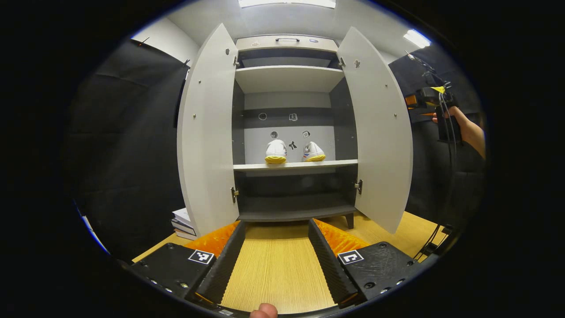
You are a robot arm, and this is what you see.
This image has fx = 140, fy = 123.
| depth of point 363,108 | 0.399 m. |
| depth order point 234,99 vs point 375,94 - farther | Point 234,99. |
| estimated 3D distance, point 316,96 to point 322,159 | 0.476 m. |
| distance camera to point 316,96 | 0.713 m. |
